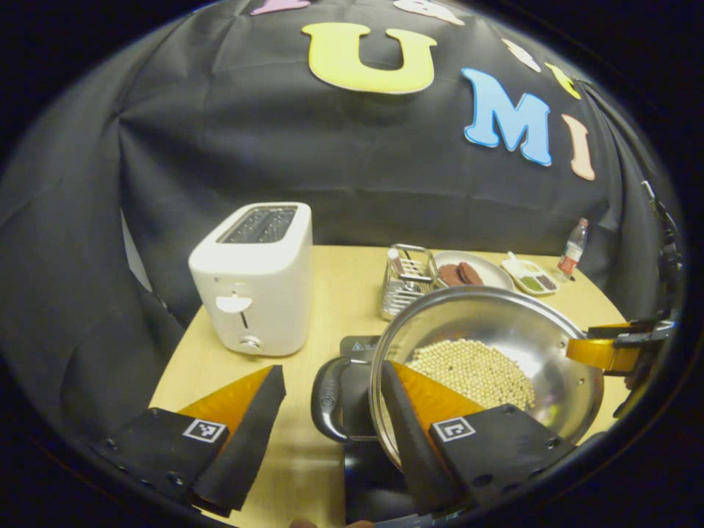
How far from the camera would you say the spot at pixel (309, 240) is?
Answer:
0.367 meters
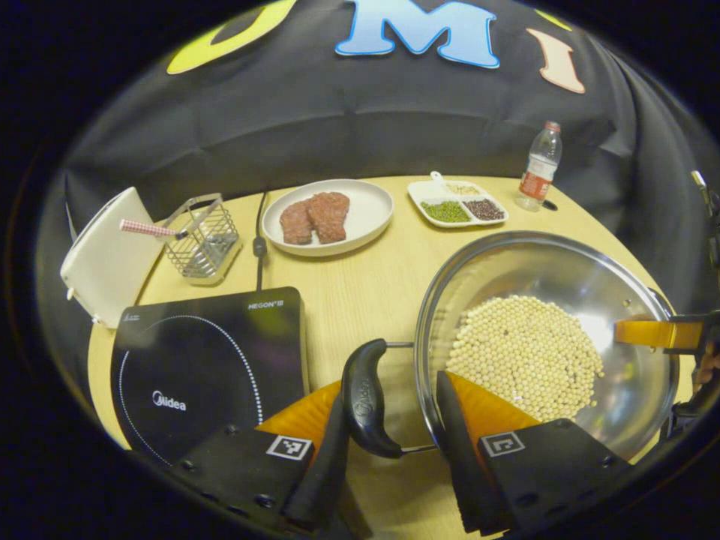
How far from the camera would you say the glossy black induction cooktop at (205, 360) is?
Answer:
0.169 meters
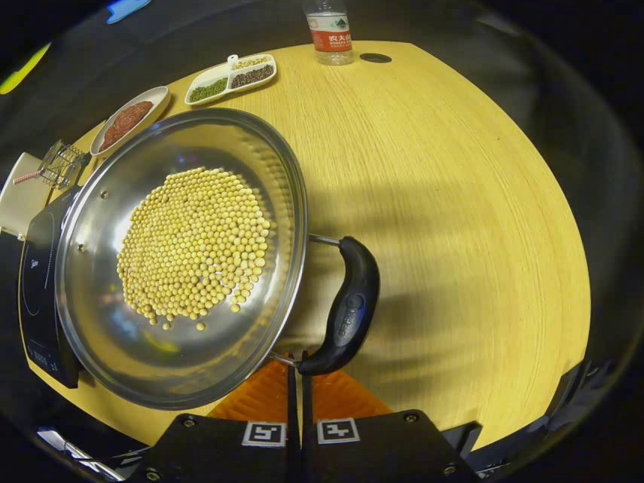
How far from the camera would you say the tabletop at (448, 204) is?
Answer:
0.204 meters
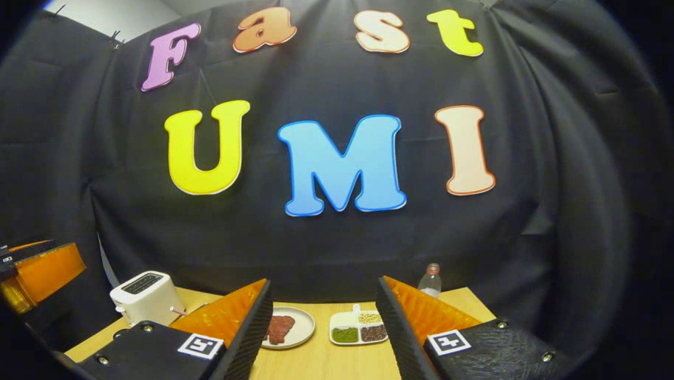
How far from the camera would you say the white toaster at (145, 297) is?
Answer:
0.411 meters
